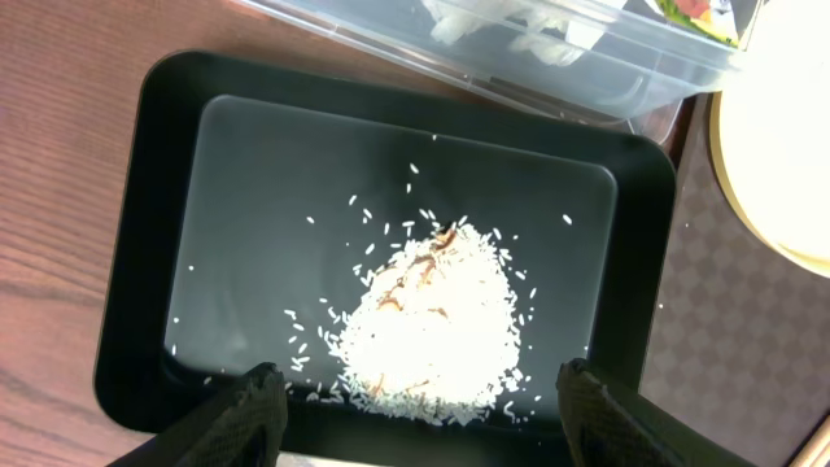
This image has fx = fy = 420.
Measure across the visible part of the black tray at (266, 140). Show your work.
True size ≈ 27.4 cm
Edges: (119, 232), (650, 320)
Size in pixels = √((650 - 119)² + (320 - 232)²) = 538 px
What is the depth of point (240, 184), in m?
0.240
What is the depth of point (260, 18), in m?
0.239
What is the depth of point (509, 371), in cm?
25.2
